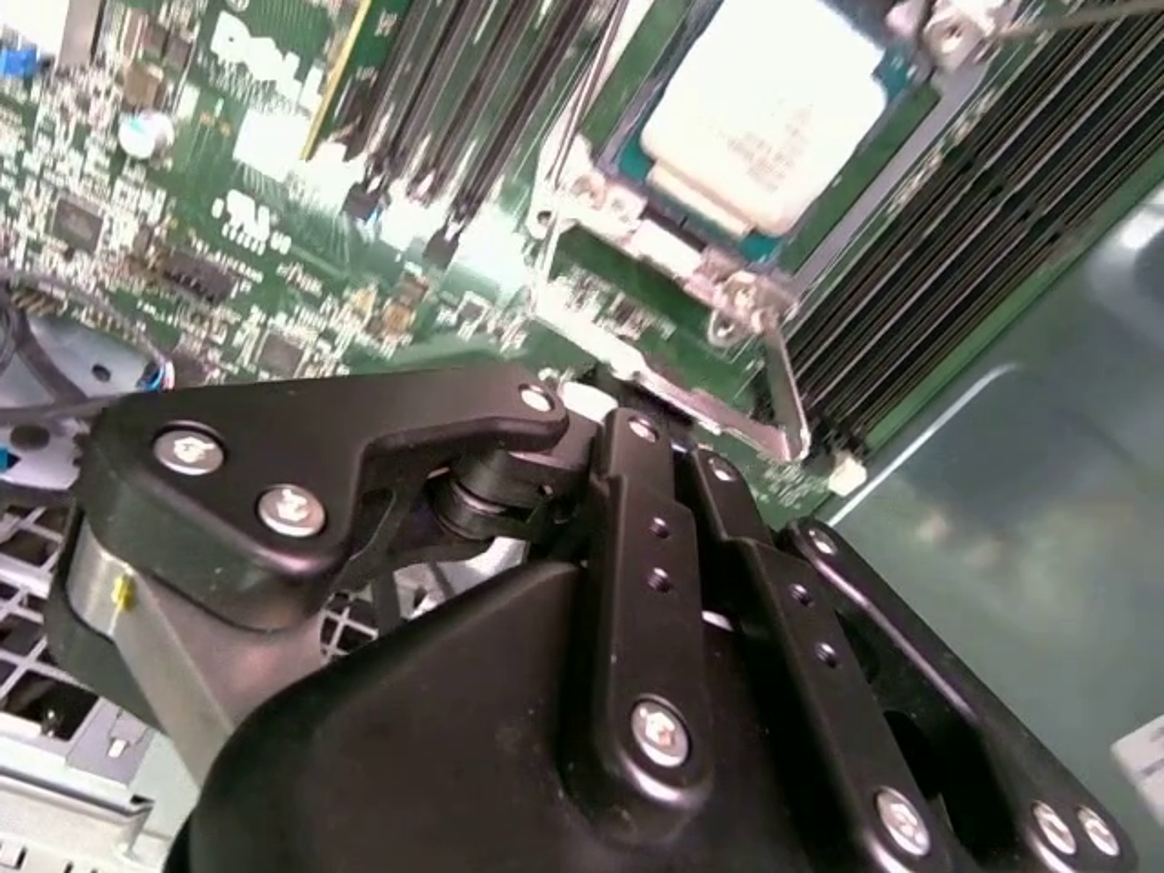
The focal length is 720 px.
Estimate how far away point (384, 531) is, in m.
0.103
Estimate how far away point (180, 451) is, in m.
0.072
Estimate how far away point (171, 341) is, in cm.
20.4
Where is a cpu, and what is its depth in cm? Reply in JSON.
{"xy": [764, 110], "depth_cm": 15.9}
